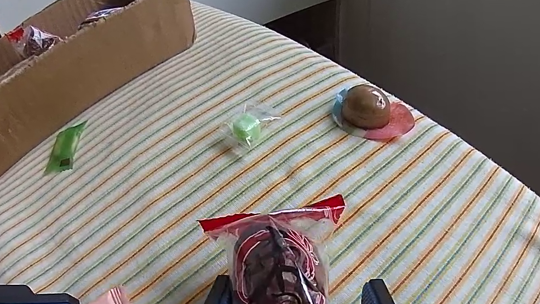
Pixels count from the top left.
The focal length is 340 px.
How far does the camera sit from the small green candy @ (246, 127)? Reply in plain English.
The small green candy @ (246, 127) has a depth from the camera of 17.8 cm.
For a two-finger grasp, how wide is the brown round sweet @ (365, 105)? Reply in plain English.
A gripper closing on the brown round sweet @ (365, 105) needs an opening of about 2.9 cm.
What is the Euclidean distance between the small green candy @ (246, 127) and the brown round sweet @ (365, 105)? Reply in plain English.
The actual distance between the small green candy @ (246, 127) and the brown round sweet @ (365, 105) is close to 6.7 cm.
